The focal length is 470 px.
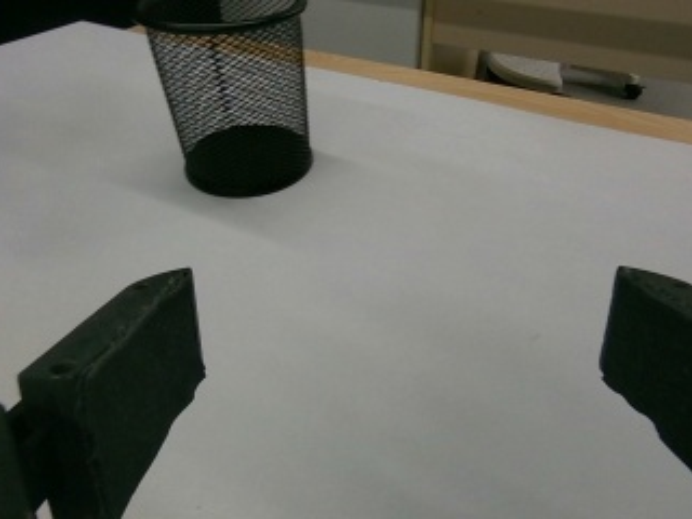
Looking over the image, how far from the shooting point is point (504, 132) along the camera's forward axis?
336 mm

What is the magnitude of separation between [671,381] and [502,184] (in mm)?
221

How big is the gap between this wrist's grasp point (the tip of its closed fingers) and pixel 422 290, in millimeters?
111

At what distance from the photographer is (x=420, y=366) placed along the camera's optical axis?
189mm

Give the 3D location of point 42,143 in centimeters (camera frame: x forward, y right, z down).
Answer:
(34.1, -21.7, -8.3)

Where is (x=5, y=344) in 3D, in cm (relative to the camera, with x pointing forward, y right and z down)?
(20.3, -14.5, 3.6)

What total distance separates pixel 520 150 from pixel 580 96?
1.794m

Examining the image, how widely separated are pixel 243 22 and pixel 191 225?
108 millimetres

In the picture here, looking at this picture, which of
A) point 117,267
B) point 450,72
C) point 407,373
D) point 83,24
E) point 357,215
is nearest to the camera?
point 407,373

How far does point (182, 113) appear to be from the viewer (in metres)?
0.259

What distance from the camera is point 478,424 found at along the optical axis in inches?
6.65

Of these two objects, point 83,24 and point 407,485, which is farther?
point 83,24

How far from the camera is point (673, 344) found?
0.077 meters

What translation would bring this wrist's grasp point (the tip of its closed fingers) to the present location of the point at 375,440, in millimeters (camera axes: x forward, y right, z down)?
(54, -2, 58)

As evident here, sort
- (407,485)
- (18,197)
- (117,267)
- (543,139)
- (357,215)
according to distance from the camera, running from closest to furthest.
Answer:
(407,485) < (117,267) < (357,215) < (18,197) < (543,139)

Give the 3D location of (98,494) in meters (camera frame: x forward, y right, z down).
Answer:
(0.063, -0.033, 0.031)

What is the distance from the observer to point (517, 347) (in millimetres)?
194

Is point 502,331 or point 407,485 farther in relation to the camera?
point 502,331

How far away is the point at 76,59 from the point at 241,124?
0.330 meters

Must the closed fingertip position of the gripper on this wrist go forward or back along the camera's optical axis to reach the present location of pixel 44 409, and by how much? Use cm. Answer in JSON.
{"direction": "back", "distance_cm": 5.1}

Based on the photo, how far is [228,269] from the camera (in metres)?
0.235

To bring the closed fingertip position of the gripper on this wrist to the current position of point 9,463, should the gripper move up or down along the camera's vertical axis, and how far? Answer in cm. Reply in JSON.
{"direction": "down", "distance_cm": 1.6}

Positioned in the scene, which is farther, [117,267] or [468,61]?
[468,61]

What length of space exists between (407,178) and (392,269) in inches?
3.32

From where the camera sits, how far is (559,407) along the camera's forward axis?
17.3cm

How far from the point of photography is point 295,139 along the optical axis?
0.280m

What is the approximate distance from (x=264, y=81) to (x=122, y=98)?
0.713 ft
